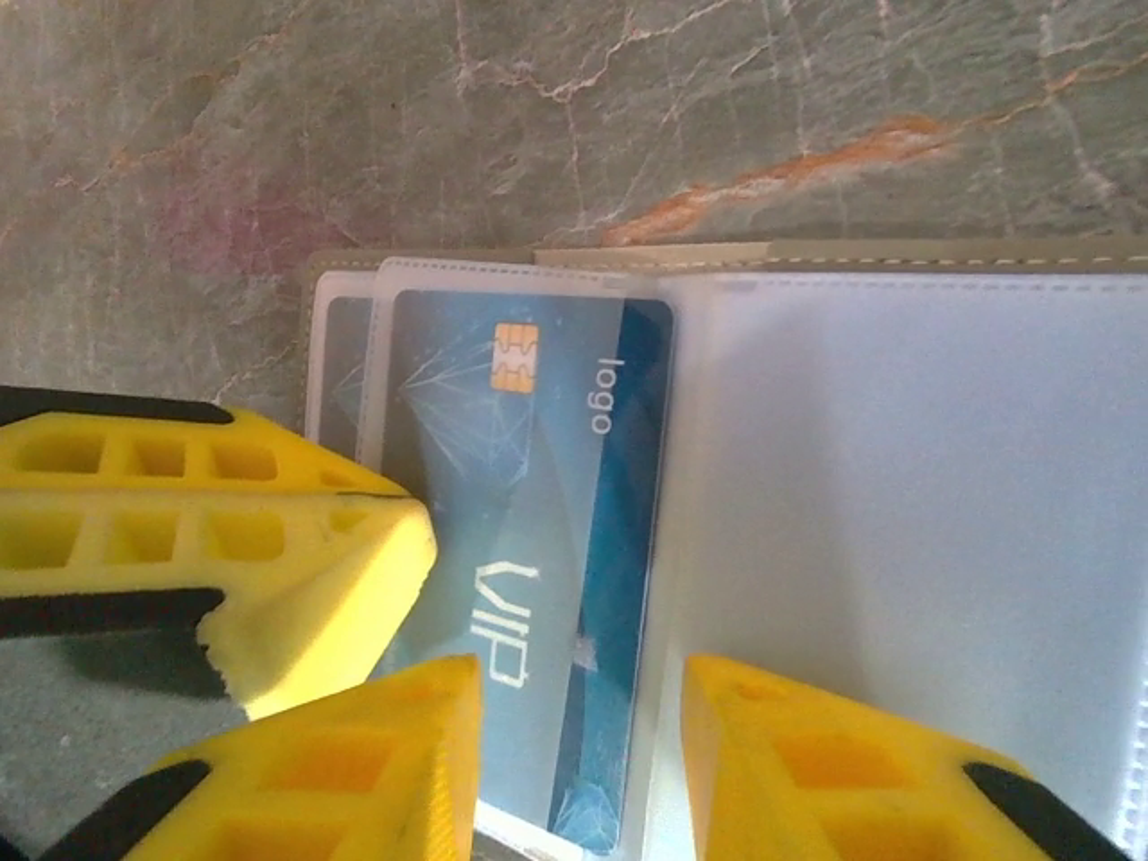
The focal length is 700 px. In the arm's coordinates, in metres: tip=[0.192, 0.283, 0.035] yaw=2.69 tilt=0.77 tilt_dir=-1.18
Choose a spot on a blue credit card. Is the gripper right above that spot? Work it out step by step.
Blue credit card: at (524, 429)
Where the gripper would land: (641, 660)
Gap right in the image ~ -0.019 m
Gap up in the image ~ 0.035 m
Image right, in the arm's axes = (cos(yaw), sin(yaw)) = (cos(2.69), sin(2.69)) = (-0.900, 0.436)
Image up, in the arm's axes = (-sin(yaw), cos(yaw)) = (-0.436, -0.900)
Move = gap right * image right + gap up * image up = -0.019 * (-0.900, 0.436) + 0.035 * (-0.436, -0.900) = (0.002, -0.040) m
Goal = tip + move = (0.192, 0.283) + (0.002, -0.040) = (0.194, 0.243) m
Distance to move = sqrt(0.002**2 + (-0.040)**2) = 0.040 m
Lined up (within 0.02 m)? 0.040 >= 0.02, so no
